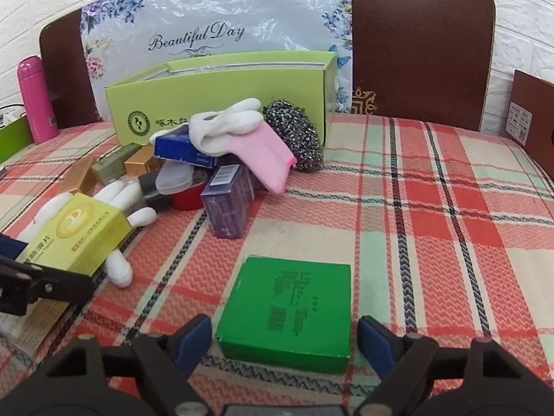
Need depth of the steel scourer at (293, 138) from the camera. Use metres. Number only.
0.275
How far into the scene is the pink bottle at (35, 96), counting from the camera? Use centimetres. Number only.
44.1
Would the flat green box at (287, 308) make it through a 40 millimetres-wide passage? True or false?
false
